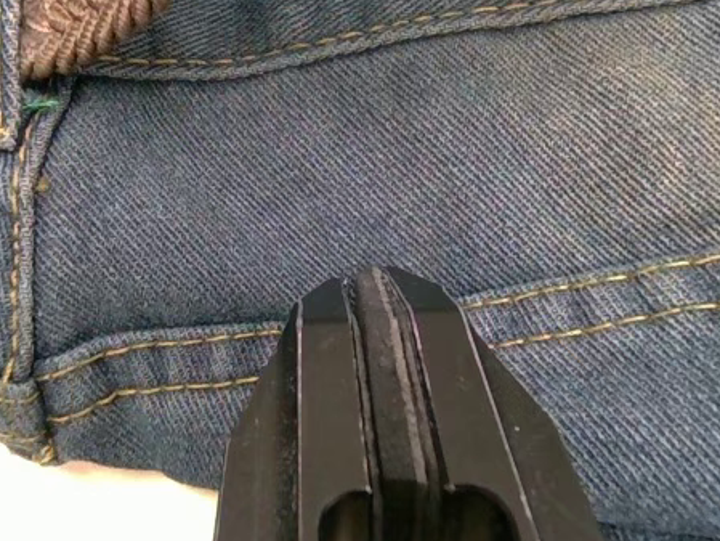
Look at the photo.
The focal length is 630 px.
Input: What's the z-distance of point (565,273) from the camera? I need it in cm. Number only.
Output: 9.6
Input: How far off is point (310,13) from whoever took this picture? I need it in cm. Number only.
Output: 10.6
Input: How far does the camera sit from point (111,528)? I need it in cm. Number only.
Output: 11.5
Input: Distance of point (63,148) from camera < 7.7cm? Return a boolean.
Output: False
